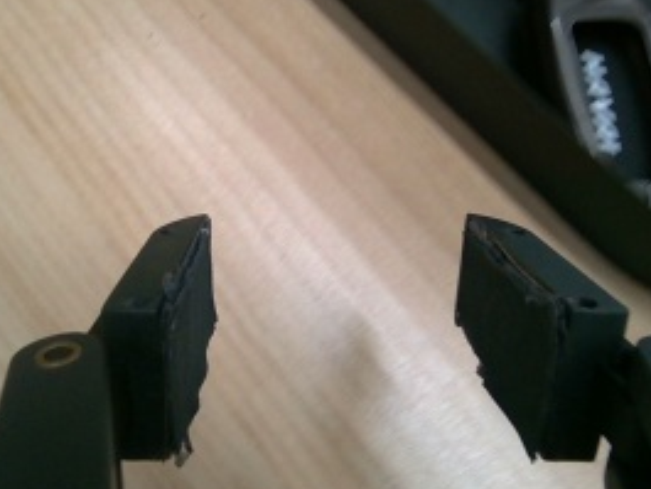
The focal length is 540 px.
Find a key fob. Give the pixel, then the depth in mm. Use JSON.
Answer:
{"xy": [620, 104], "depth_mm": 167}

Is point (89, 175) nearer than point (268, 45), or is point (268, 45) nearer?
point (89, 175)

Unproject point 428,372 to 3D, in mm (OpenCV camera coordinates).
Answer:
(28, 35, 150)

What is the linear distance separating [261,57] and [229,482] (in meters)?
0.128

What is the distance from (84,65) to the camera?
6.51 inches

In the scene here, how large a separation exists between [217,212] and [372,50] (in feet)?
0.255

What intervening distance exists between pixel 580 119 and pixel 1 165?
172mm

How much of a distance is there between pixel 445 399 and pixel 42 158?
135 millimetres

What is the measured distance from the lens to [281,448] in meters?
0.139

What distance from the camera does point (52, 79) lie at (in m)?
0.162

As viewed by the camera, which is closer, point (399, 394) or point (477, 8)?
point (399, 394)

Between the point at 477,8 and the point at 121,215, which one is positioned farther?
the point at 477,8

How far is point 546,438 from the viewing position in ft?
0.248

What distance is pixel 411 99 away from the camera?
0.176 meters

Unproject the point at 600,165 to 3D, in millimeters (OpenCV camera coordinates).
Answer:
(72, -21, 144)

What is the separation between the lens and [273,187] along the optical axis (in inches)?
6.31

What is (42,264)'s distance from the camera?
0.475ft

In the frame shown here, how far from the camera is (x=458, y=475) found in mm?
142
